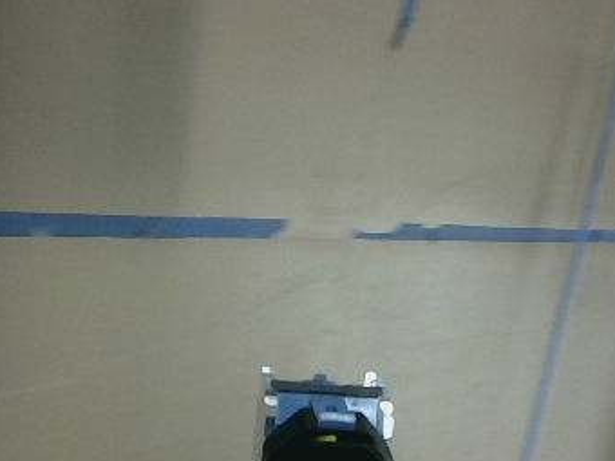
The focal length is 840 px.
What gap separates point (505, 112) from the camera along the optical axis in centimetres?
54.2

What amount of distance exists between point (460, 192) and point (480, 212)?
0.029 metres

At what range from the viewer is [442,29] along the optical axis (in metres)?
0.483

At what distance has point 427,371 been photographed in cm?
54.9

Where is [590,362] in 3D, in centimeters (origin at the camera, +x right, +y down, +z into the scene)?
(23.6, 11.0, 70.3)

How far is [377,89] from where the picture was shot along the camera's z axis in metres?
0.457

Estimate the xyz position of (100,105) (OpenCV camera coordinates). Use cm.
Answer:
(-8.6, -5.2, 34.7)

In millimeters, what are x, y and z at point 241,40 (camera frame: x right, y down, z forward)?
(-31, -88, 389)

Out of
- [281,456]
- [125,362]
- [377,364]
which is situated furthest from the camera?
[377,364]

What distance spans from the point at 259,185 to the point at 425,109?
12.7 cm

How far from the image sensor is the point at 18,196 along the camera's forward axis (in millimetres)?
331

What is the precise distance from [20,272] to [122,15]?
0.113m

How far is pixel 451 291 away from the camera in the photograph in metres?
0.546

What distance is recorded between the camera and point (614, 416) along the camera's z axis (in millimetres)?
758

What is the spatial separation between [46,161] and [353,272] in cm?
19.9

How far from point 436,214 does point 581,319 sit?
0.224m

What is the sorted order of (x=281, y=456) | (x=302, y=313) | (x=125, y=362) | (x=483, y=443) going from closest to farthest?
(x=281, y=456) → (x=125, y=362) → (x=302, y=313) → (x=483, y=443)

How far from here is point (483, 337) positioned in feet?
1.922

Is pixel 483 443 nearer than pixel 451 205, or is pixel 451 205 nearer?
pixel 451 205

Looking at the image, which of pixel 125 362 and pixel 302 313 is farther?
pixel 302 313

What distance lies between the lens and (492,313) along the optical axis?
1.921 feet

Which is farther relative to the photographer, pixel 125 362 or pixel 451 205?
pixel 451 205

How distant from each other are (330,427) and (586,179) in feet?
1.671
